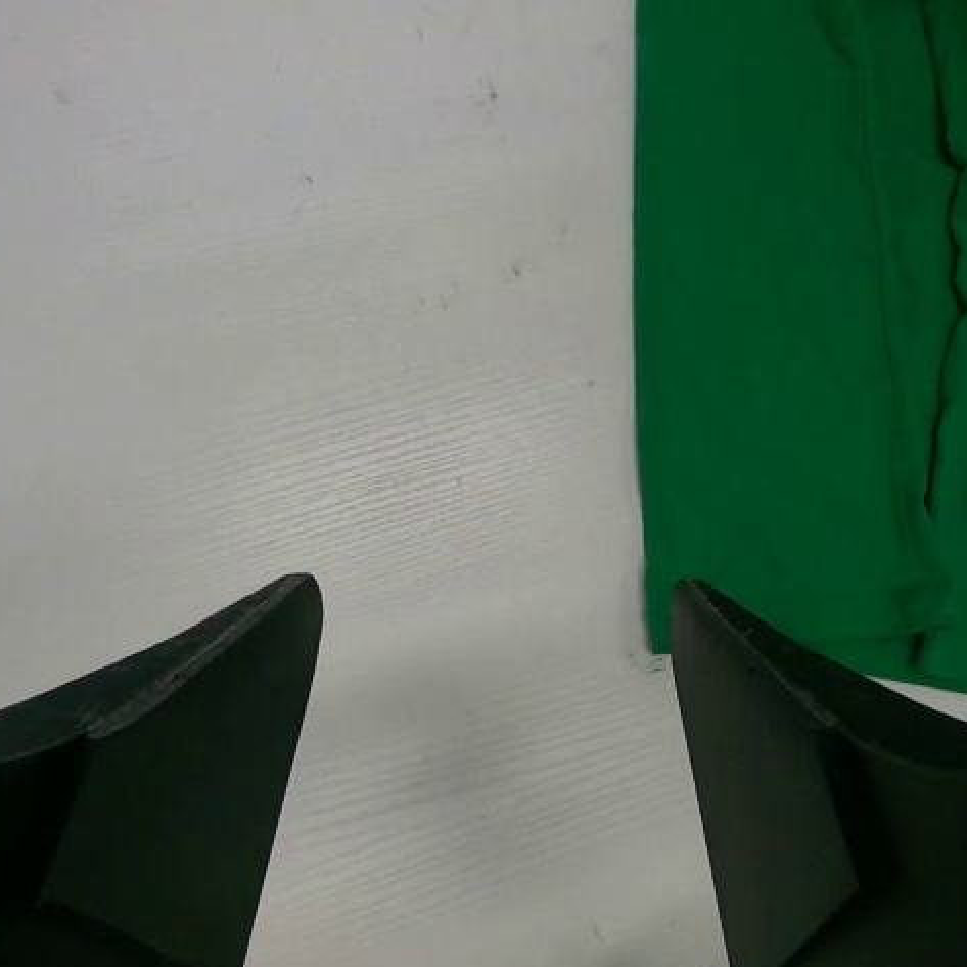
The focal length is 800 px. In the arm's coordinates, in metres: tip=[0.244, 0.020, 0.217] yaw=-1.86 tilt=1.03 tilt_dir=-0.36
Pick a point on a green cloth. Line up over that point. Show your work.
Green cloth: at (861, 229)
Spot straight below the gripper: (453, 608)
Gap right in the picture ≈ 0.192 m
Gap up in the picture ≈ 0.182 m
Picture right, in the arm's axes = (cos(yaw), sin(yaw)) = (cos(-1.86), sin(-1.86)) = (-0.285, -0.958)
Picture up, in the arm's axes = (-sin(yaw), cos(yaw)) = (0.958, -0.285)
Move = gap right × picture right + gap up × picture up = 0.192 × (-0.285, -0.958) + 0.182 × (0.958, -0.285) = (0.120, -0.236) m
Target = tip + move = (0.244, 0.020) + (0.120, -0.236) = (0.364, -0.216) m
Distance to move = √(0.120² + (-0.236)²) = 0.265 m
Lined up to begin with (within 0.02 m)? 0.265 ≥ 0.02, so no
